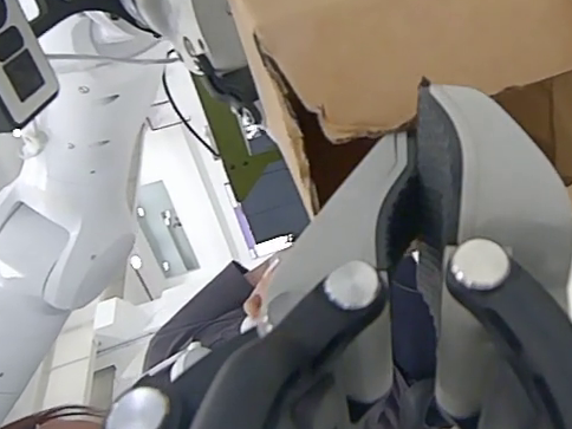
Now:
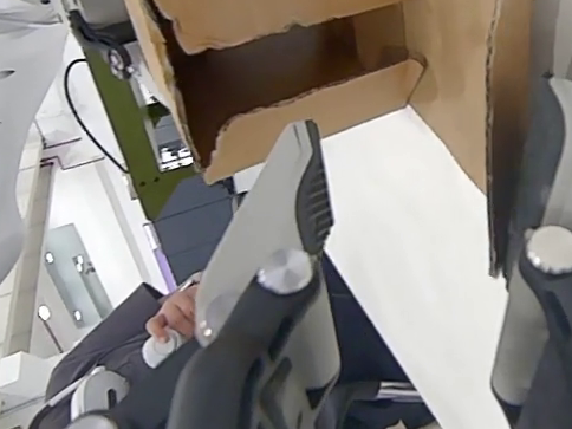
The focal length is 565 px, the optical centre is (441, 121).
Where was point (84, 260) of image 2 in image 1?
[172, 215]
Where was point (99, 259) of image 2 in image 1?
[186, 216]
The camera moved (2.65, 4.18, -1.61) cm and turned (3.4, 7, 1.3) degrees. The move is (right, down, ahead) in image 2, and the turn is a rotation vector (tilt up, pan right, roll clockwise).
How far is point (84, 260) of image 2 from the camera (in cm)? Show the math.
In image 1: (172, 215)
Lens distortion: too large to triangulate
Estimated depth ≈ 539.8 cm
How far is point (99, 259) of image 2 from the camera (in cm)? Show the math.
In image 1: (186, 216)
Lens distortion: too large to triangulate
Estimated depth ≈ 543.6 cm
